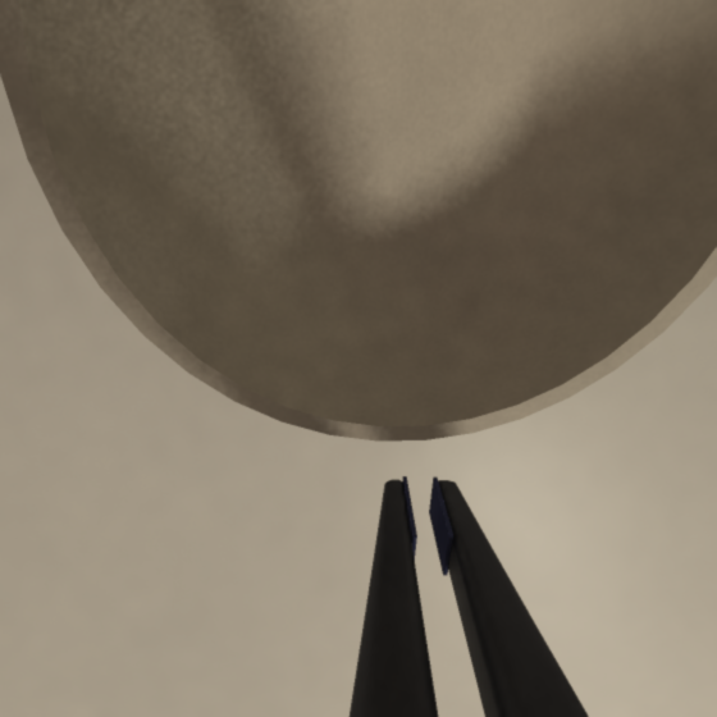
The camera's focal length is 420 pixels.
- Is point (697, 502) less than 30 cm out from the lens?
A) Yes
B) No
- A) Yes
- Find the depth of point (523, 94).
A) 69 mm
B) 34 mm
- A) 69 mm
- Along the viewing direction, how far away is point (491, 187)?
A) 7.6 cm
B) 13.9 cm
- A) 7.6 cm
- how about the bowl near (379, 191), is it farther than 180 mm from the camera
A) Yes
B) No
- B) No
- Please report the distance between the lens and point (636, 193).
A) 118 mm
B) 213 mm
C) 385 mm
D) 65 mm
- D) 65 mm
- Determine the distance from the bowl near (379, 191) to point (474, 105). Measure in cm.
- 2.0 cm
